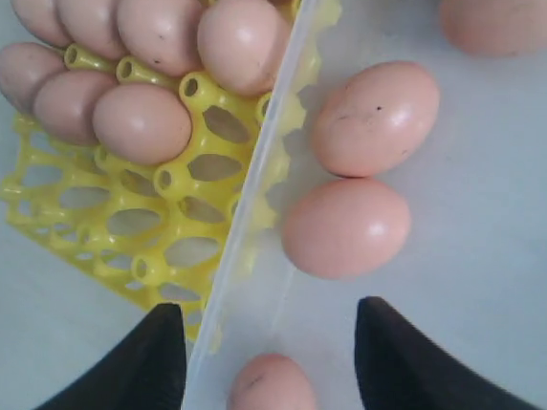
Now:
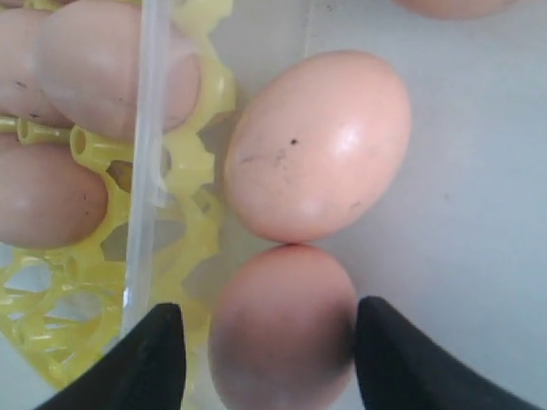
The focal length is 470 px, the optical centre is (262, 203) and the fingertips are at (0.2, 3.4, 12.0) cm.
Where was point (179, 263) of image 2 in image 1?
[266, 182]
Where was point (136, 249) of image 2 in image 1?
[259, 167]
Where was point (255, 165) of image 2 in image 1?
[349, 120]
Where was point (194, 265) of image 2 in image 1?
[272, 185]
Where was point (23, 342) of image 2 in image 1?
[83, 242]
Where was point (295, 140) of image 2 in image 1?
[379, 107]
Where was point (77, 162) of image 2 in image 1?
[182, 102]
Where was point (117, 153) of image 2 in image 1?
[219, 100]
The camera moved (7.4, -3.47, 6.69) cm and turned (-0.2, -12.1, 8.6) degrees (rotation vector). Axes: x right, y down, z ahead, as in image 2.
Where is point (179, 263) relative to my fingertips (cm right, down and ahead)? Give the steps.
In image 1: (266, 182)
Lens distortion: small
Corrected for the turn = (266, 182) rotated by (0.2, 12.1, -8.6) degrees = (363, 172)
Parallax in x = 363 − 179 = 184 px
Pixels from centre = 363 − 262 = 101 px
Depth = (focal length × move right − pixels from centre × move ahead) ÷ parallax = (470 × 7.4 − 101 × 6.69) ÷ 184 = (3478 − 675.69) ÷ 184 = 2802.31 ÷ 184 = 15.2 cm
Right of the camera = (x − centre x) × depth ÷ focal length = (179 − 262) × 15.2 ÷ 470 = -2.7 cm
Down from the camera = (y − centre y) × depth ÷ focal length = (263 − 203) × 15.2 ÷ 470 = 1.9 cm
Offset = (right, down, depth) − fingertips = (-2.7, 1.9, 15.2) − (0.2, 3.4, 12.0) = (-2.9, -1.5, 3.2) cm
Between the fingers? no
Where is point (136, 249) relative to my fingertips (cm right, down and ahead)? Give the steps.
In image 1: (259, 167)
Lens distortion: small
Corrected for the turn = (259, 167) rotated by (0.2, 12.1, -8.6) degrees = (354, 158)
Parallax in x = 354 − 136 = 218 px
Pixels from centre = 354 − 262 = 92 px
Depth = (focal length × move right − pixels from centre × move ahead) ÷ parallax = (470 × 7.4 − 92 × 6.69) ÷ 218 = (3478 − 615.48) ÷ 218 = 2862.52 ÷ 218 = 13.1 cm
Right of the camera = (x − centre x) × depth ÷ focal length = (136 − 262) × 13.1 ÷ 470 = -3.5 cm
Down from the camera = (y − centre y) × depth ÷ focal length = (249 − 203) × 13.1 ÷ 470 = 1.3 cm
Offset = (right, down, depth) − fingertips = (-3.5, 1.3, 13.1) − (0.2, 3.4, 12.0) = (-3.7, -2.1, 1.1) cm
Between the fingers? no
